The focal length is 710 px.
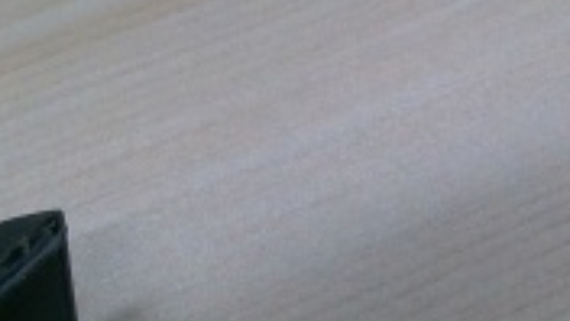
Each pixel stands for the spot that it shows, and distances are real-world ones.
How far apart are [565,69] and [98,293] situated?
0.084m

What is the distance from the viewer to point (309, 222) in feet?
0.355

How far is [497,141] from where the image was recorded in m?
0.112

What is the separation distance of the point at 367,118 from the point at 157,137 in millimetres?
35

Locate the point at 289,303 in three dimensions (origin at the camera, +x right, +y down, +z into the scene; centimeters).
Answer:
(0.1, 2.1, 10.2)

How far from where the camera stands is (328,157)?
0.372 ft

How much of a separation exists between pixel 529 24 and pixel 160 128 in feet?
0.218

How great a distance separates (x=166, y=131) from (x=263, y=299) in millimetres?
34

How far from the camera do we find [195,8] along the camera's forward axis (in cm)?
13.1

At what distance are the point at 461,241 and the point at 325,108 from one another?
3.2 cm

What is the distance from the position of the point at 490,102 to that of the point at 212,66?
48 millimetres

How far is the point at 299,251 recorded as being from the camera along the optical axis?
0.106 metres

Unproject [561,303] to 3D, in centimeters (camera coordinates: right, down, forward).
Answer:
(4.0, 2.1, 9.8)

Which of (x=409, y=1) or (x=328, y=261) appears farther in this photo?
(x=409, y=1)

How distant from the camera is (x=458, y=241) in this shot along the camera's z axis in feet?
0.341

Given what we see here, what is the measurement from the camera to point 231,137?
0.384 ft

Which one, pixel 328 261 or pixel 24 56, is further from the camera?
pixel 24 56

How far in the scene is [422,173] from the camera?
0.110m

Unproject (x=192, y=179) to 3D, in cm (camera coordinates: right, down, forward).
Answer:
(-1.4, 0.3, 11.4)

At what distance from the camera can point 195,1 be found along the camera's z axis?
0.132 metres
